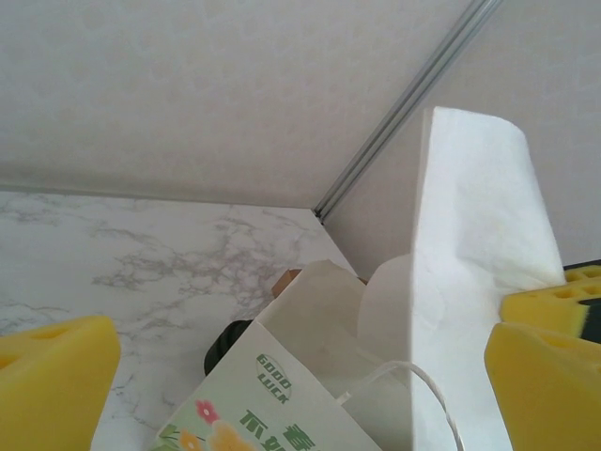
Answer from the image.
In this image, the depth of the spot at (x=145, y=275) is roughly 533 mm.
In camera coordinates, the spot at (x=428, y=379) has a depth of 182 mm.
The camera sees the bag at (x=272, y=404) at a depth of 248 mm.
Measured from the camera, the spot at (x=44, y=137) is 506 mm away.
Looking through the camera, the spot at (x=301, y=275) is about 295 mm away.
